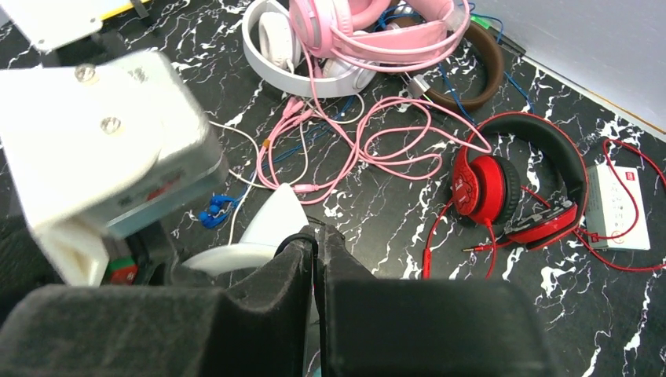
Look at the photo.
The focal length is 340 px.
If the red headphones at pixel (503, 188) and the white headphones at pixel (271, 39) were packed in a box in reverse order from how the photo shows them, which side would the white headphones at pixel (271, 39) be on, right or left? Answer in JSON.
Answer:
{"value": "right"}
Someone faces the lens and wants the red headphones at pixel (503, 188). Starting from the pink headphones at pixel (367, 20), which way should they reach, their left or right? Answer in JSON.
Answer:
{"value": "left"}
